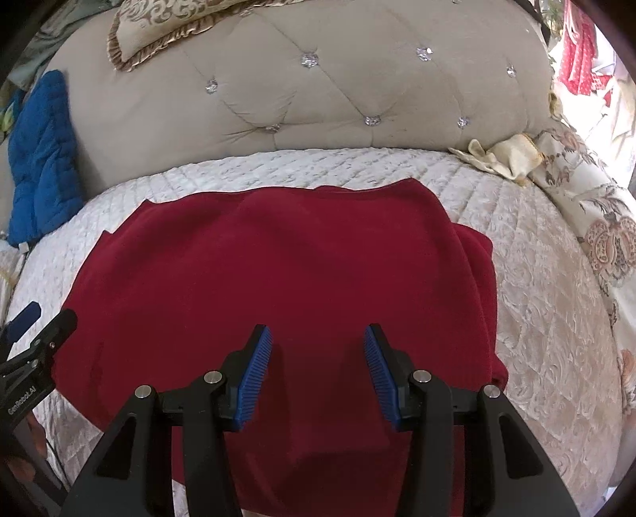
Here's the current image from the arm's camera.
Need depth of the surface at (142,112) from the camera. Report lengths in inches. 11.8
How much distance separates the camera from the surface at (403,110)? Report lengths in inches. 11.5
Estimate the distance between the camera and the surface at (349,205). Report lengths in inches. 7.6
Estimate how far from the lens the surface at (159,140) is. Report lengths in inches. 13.5
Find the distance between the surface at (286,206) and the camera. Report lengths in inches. 7.3
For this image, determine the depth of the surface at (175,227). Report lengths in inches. 7.4
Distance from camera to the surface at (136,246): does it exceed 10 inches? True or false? false
